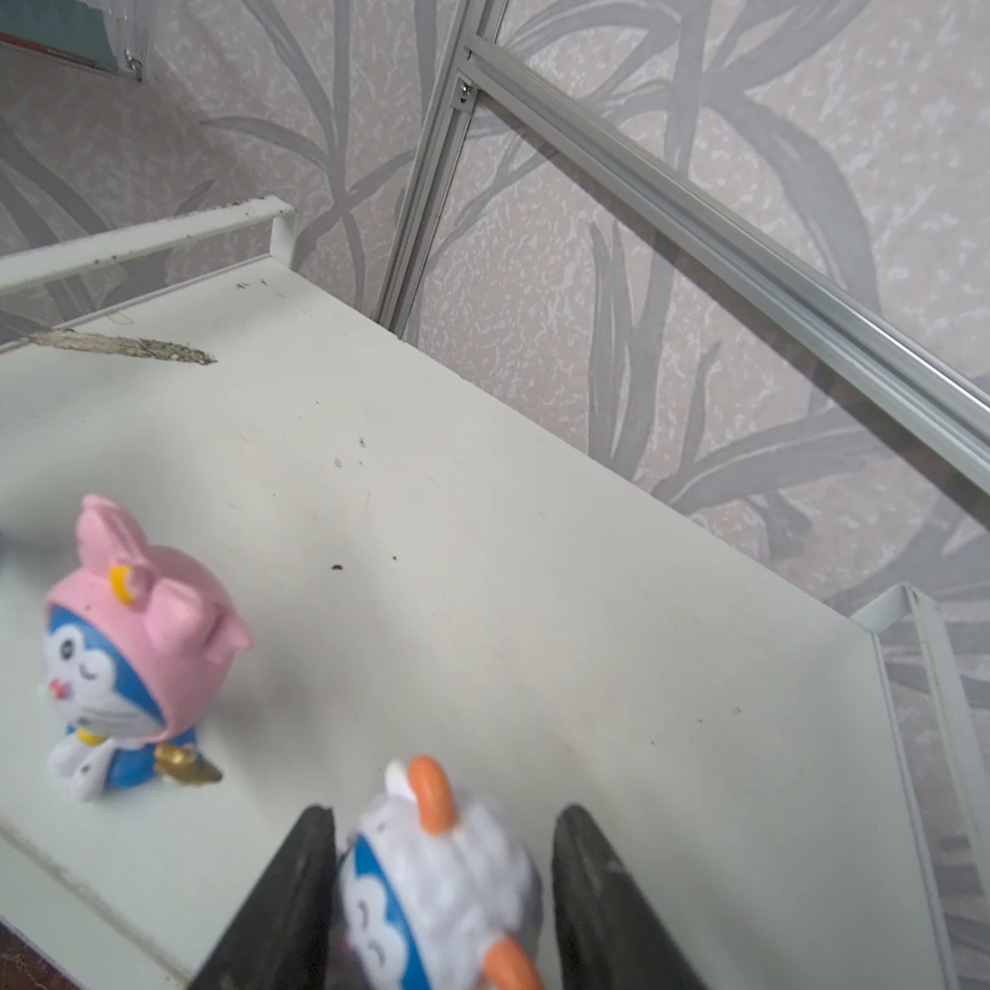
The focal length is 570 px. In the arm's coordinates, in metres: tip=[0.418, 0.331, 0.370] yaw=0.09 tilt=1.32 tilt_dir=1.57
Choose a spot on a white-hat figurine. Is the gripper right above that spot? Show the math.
White-hat figurine: at (438, 898)
Going straight down, the gripper lands at: (431, 831)
Error right in the image ≈ -0.005 m
Error up in the image ≈ -0.014 m
Image right, in the arm's axes = (cos(yaw), sin(yaw)) = (cos(0.09), sin(0.09)) = (0.996, 0.090)
Image up, in the arm's axes = (-sin(yaw), cos(yaw)) = (-0.090, 0.996)
Move = error right × image right + error up × image up = -0.005 × (0.996, 0.090) + (-0.014) × (-0.090, 0.996) = (-0.004, -0.014) m
Goal = tip + move = (0.418, 0.331) + (-0.004, -0.014) = (0.414, 0.317) m
Distance to move = √((-0.004)² + (-0.014)²) = 0.015 m
Lined up (within 0.02 m)? 0.015 < 0.02, so yes
